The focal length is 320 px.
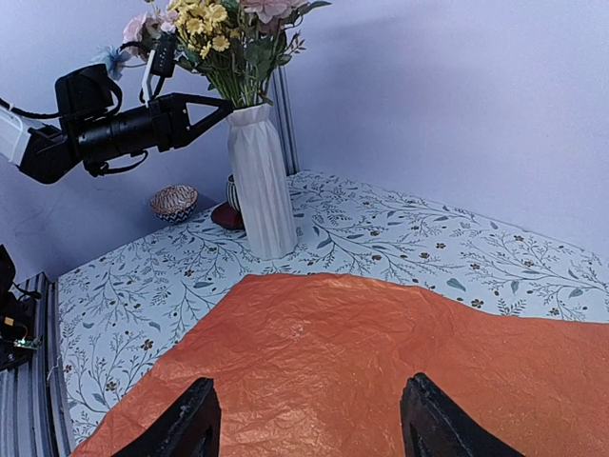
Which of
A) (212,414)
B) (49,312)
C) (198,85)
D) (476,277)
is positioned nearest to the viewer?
(212,414)

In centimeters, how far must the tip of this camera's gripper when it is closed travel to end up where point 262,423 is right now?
21.3

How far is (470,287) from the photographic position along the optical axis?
1.279 ft

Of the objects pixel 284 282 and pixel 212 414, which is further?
pixel 284 282

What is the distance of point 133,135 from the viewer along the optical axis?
33.2 centimetres

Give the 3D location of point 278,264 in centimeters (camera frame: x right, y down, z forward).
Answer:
(-4.4, 5.8, 50.6)

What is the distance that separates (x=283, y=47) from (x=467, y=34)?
1.013ft

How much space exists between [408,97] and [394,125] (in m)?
0.071

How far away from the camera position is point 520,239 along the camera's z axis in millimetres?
462

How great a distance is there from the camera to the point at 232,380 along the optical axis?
30.6 centimetres

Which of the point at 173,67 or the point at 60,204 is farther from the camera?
the point at 60,204

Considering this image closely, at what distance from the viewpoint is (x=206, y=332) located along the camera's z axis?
383 mm

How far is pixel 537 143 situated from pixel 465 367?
370 mm

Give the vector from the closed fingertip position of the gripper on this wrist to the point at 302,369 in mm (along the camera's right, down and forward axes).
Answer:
(-5, 90, 210)

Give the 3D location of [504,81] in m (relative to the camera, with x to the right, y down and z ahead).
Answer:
(0.319, -0.233, 0.417)

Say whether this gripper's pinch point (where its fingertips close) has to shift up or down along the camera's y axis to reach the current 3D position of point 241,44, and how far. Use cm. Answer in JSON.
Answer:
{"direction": "up", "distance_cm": 29.0}

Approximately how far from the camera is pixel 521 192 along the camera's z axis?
1.539 feet

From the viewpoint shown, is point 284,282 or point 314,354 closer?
point 314,354

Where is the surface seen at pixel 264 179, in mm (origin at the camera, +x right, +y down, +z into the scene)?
(-62, -70, 470)

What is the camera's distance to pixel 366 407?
260 mm

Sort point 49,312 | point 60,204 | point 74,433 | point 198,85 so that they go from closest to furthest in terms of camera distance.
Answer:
point 74,433
point 49,312
point 60,204
point 198,85

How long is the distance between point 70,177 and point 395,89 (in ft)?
2.343

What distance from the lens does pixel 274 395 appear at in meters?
0.283

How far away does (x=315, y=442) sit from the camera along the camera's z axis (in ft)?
0.776

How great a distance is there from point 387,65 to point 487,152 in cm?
26.0

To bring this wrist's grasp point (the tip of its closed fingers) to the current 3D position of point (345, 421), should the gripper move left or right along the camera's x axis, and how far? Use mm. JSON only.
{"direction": "right", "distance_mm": 34}

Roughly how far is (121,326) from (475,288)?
0.498 metres
